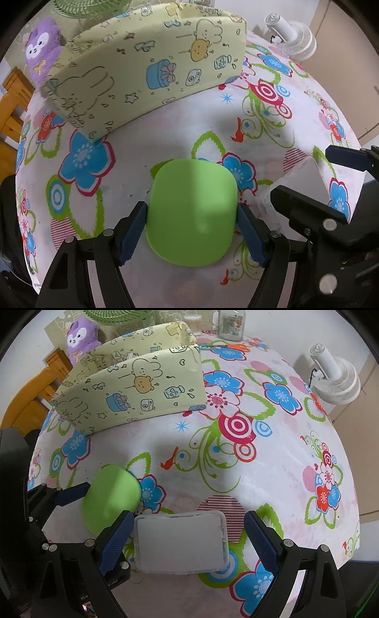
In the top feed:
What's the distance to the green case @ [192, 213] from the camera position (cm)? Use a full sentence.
Seen from the camera, the green case @ [192, 213] lies at a depth of 10.7 cm.
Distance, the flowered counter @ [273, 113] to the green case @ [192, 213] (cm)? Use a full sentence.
The straight-line distance between the flowered counter @ [273, 113] and the green case @ [192, 213] is 15.7 cm.
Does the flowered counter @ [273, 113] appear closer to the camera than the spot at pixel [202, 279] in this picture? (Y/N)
N
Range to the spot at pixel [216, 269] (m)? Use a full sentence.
The range from the camera to the spot at pixel [216, 269] is 0.105 m.
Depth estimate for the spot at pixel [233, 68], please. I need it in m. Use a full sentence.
Measured from the camera, the spot at pixel [233, 68] is 0.140 m away.
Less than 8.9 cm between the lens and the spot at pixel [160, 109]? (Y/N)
N
